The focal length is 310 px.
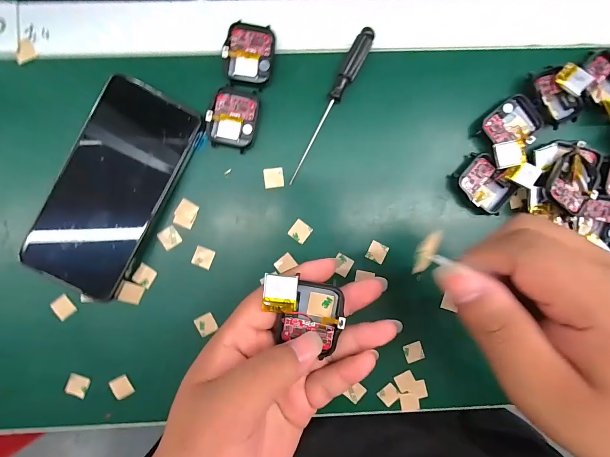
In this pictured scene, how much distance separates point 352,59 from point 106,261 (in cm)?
24.3

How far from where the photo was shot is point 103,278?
23.4 cm

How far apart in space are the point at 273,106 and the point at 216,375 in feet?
0.640

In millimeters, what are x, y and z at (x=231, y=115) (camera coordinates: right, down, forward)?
(-57, -88, 240)

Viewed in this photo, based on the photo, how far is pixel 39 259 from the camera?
231mm

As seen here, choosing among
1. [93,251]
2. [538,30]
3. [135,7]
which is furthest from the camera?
[538,30]

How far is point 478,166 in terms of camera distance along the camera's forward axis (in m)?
0.247

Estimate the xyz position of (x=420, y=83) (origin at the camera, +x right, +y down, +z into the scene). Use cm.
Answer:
(10.2, -12.8, 27.2)

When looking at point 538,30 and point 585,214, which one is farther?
point 538,30

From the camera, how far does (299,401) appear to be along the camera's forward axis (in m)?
0.188

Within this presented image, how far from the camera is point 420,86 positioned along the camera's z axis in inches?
10.73

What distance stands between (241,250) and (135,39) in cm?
25.0

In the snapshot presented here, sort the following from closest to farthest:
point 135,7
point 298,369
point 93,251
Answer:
point 298,369, point 93,251, point 135,7

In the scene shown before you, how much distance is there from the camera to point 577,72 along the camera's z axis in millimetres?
238

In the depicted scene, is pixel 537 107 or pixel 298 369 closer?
pixel 298 369

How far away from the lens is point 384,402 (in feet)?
0.842

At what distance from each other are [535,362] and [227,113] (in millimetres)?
241

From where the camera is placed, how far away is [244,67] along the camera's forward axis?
240mm

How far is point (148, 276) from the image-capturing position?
24.9cm

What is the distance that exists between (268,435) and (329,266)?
4.15 inches

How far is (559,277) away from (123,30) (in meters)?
0.394

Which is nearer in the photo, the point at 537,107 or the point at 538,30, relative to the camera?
the point at 537,107

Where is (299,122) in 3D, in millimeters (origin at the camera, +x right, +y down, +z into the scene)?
(-4, -85, 247)
